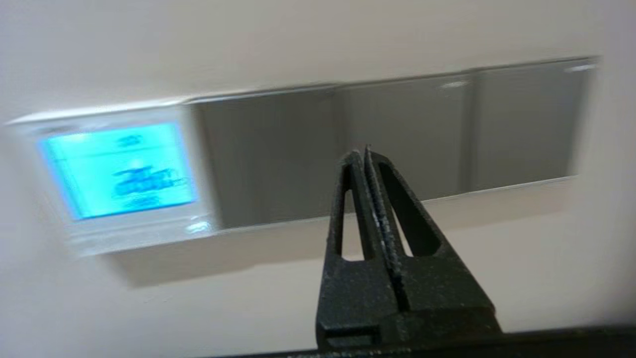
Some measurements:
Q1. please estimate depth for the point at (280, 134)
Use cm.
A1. Approx. 19.6 cm

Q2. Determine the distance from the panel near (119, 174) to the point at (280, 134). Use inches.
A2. Approx. 3.8 in

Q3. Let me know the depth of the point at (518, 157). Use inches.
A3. Approx. 9.4 in

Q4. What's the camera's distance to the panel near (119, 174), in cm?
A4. Approx. 18.5 cm

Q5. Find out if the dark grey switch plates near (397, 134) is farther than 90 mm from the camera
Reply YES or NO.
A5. YES

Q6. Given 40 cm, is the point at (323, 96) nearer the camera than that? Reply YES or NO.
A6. YES

